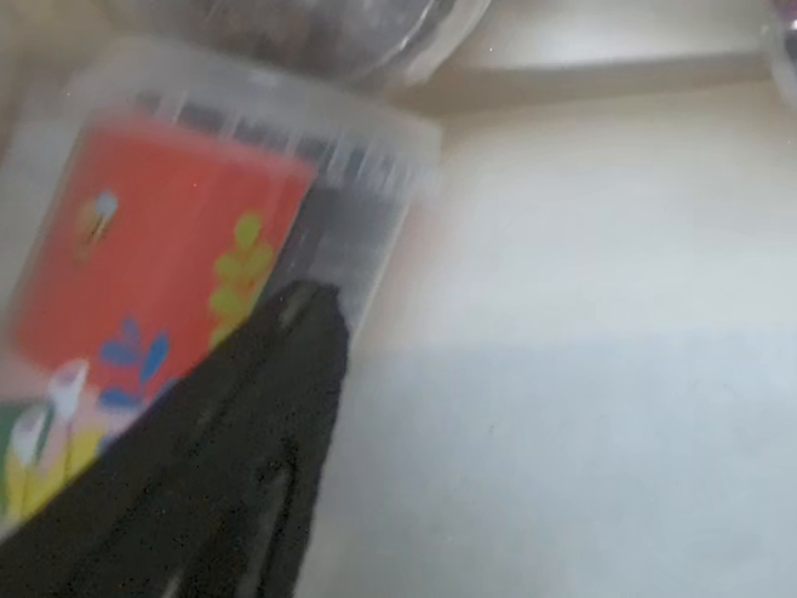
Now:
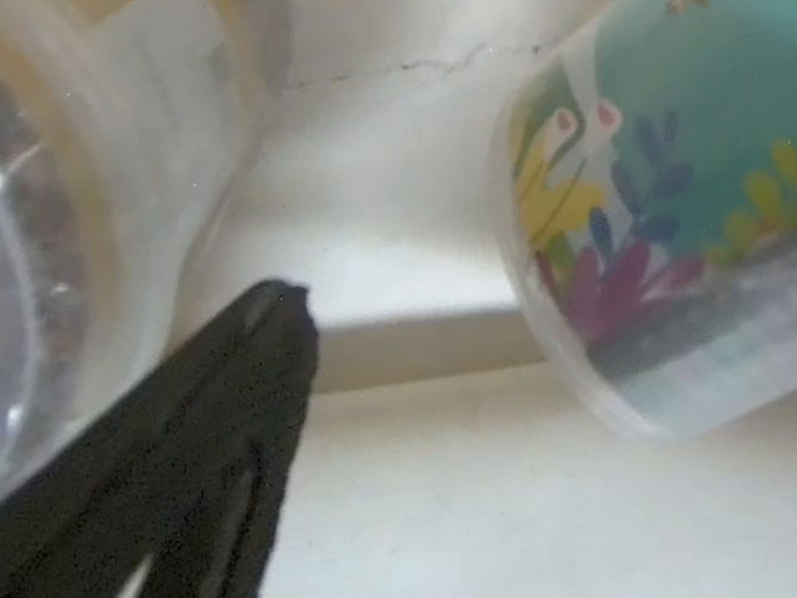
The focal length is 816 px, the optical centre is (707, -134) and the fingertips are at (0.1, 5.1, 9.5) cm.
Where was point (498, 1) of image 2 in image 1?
out of view
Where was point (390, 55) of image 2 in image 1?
out of view
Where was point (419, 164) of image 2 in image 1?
out of view
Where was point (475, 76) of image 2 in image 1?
out of view
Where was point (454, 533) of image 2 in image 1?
[663, 174]
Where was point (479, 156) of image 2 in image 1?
out of view
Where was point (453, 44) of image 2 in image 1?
out of view
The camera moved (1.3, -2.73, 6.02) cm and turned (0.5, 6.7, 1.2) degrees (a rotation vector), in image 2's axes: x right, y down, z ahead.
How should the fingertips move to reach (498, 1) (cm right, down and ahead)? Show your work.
Same point in image 1: out of view, so can't triangulate
Depth ≈ 15.7 cm
Right of the camera ≈ -4.0 cm
Down from the camera ≈ 2.4 cm
Offset = (right, down, depth) - fingertips = (-4.0, 2.4, 15.7) - (0.1, 5.1, 9.5) = (-4.1, -2.7, 6.2) cm
Between the fingers? no
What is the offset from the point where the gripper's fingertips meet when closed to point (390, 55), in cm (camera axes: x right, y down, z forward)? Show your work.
Same point in image 1: out of view, so can't triangulate
Depth ≈ 15.8 cm
Right of the camera ≈ -6.1 cm
Down from the camera ≈ 3.4 cm
Offset = (right, down, depth) - fingertips = (-6.1, 3.4, 15.8) - (0.1, 5.1, 9.5) = (-6.2, -1.7, 6.3) cm
Between the fingers? no
